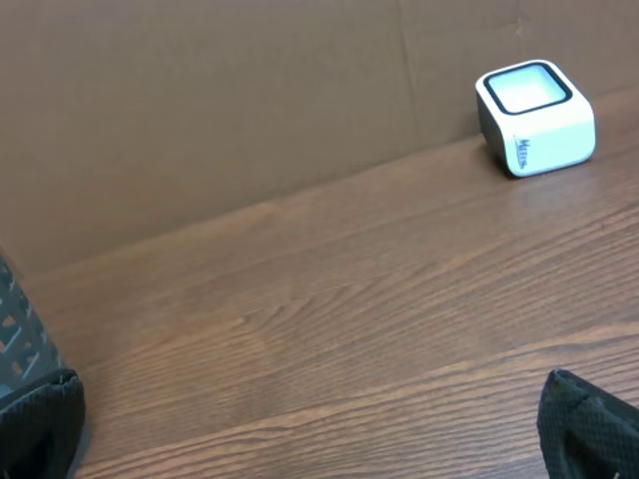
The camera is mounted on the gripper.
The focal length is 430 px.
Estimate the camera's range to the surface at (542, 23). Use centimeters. The camera is 55.6 centimeters from the surface at (542, 23).
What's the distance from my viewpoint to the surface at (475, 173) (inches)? The surface at (475, 173) sits about 20.5 inches away.
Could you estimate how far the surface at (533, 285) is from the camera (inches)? Approximately 13.4 inches.
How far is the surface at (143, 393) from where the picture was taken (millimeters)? The depth is 362 millimeters.
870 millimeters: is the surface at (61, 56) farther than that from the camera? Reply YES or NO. NO
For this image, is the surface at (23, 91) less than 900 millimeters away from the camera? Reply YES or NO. YES
